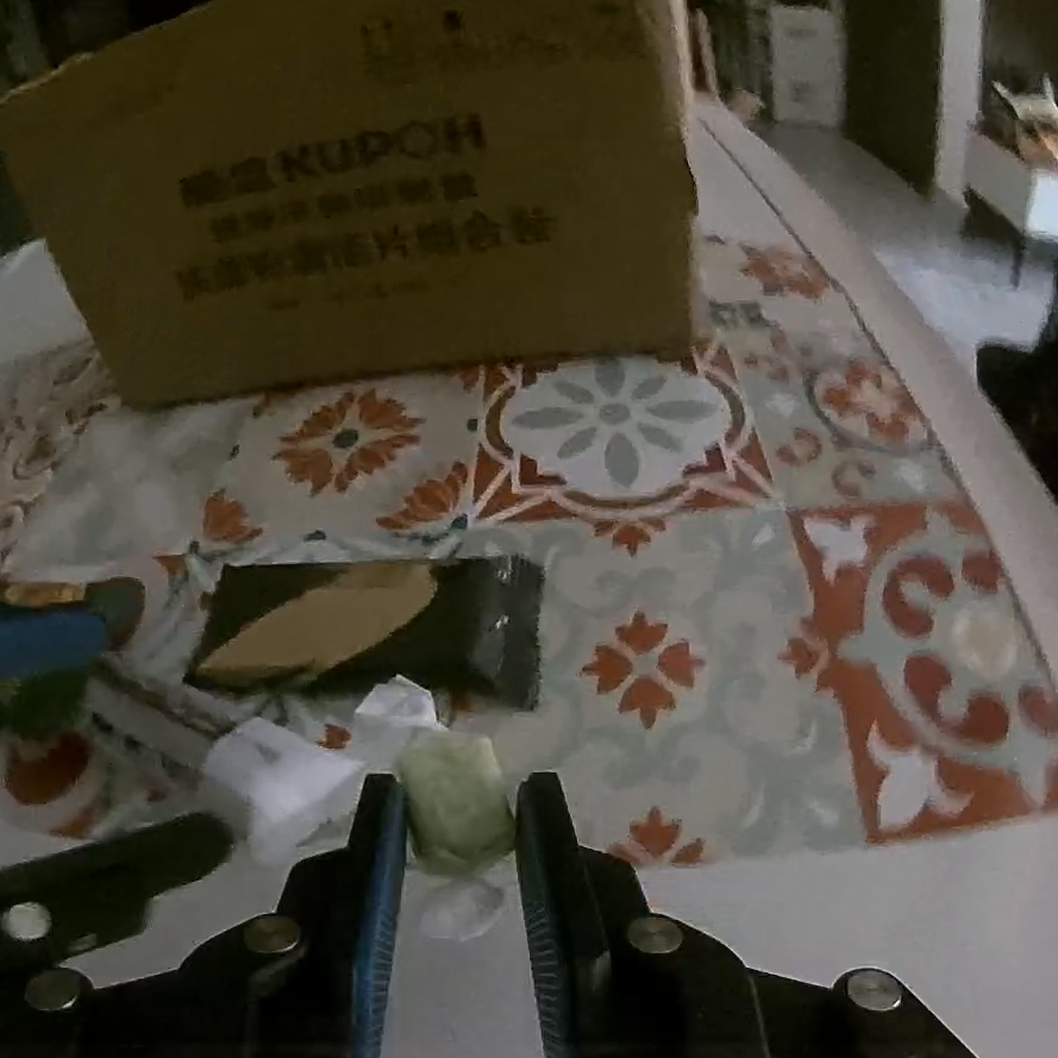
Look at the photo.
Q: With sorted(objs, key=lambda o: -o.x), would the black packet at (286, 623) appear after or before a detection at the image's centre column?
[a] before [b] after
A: b
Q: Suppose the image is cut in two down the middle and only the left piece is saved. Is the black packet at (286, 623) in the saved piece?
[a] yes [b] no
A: a
